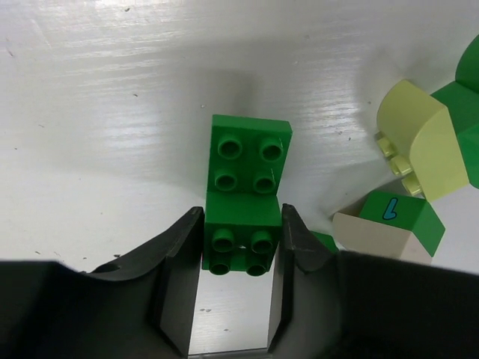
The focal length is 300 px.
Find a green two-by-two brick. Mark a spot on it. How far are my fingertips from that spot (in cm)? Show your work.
Where the fingertips would meet: at (227, 215), depth ~ 14.9 cm
Green two-by-two brick: at (248, 149), depth ~ 11.6 cm
Ahead = object depth - fingertip depth = 11.6 - 14.9 = -3.3 cm
Right of the fingertips ~ 1.0 cm
Down from the fingertips ~ -3.0 cm
Distance = sqrt(ahead**2 + right**2 + down**2) = sqrt((-3.3)**2 + 1.0**2 + (-3.0)**2) = 4.6 cm
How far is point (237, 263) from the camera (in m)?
0.132
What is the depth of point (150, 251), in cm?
9.0
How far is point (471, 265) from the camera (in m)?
0.232
